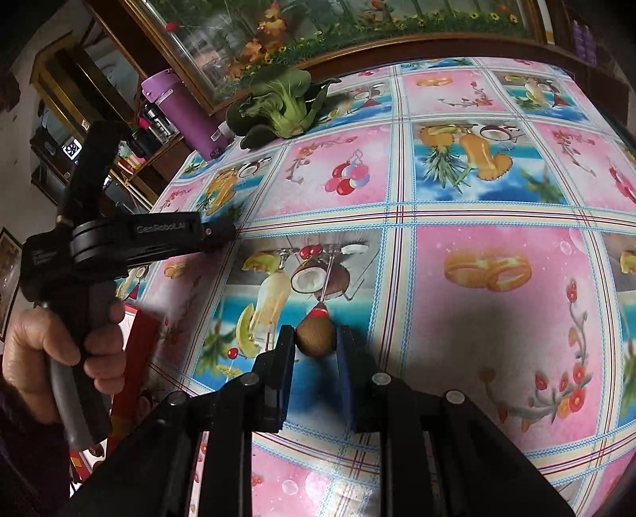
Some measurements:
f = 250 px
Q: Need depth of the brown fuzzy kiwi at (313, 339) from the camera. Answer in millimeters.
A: 113 mm
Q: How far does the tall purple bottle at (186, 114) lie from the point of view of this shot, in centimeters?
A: 32.9 cm
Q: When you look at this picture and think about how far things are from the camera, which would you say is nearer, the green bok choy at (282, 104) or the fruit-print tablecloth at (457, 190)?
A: the fruit-print tablecloth
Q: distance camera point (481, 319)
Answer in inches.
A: 3.9 in
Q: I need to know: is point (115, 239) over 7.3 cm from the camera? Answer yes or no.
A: yes
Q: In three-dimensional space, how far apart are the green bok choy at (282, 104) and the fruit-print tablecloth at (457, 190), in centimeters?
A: 22.7 cm
